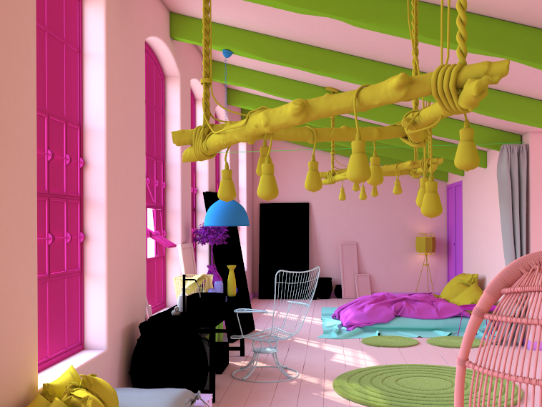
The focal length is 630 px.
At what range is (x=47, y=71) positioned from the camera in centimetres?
458

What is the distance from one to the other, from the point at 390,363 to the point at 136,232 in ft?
12.0

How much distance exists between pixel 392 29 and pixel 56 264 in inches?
124

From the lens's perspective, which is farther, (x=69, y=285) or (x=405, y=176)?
(x=405, y=176)

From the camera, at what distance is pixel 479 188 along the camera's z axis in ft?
37.3

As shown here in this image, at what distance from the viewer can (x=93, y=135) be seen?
17.0ft

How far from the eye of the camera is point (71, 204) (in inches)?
195

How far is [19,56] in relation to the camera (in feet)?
12.2

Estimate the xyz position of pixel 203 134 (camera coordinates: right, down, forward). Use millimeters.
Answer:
(-375, -381, 3544)

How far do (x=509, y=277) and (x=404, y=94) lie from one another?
85 cm

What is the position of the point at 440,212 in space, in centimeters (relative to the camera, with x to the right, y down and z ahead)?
(80, 4, 298)

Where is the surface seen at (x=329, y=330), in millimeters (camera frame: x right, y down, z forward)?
(903, 1961, 9756)

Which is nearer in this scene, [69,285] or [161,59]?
[69,285]

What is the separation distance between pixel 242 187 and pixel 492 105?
763 cm

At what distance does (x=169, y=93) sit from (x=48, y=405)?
15.9 feet

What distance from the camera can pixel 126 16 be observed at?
18.7ft

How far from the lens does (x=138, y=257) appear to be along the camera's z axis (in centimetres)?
596

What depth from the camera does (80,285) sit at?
16.8 ft

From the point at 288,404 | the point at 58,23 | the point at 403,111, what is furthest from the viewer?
the point at 403,111

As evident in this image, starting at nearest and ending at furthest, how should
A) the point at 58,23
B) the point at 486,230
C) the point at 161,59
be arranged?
the point at 58,23
the point at 161,59
the point at 486,230

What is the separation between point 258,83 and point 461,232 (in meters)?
5.95

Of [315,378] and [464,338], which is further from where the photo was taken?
[315,378]

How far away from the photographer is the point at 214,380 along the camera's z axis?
605 cm
